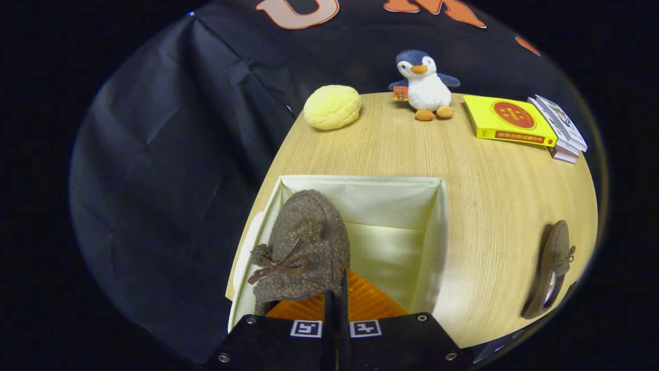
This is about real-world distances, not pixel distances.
how far point <473, 188> from point <466, 101>
Tell me briefly. Answer: Around 0.294 m.
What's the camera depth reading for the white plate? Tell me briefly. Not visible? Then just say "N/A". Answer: N/A
The open storage box and point <243, 107>: which one is nearer to the camera? Tell me briefly. Not visible? Then just say "N/A". Answer: The nearer one is the open storage box.
distance camera point <255, 123>
Tell me briefly. Answer: Looks like 0.804 m.
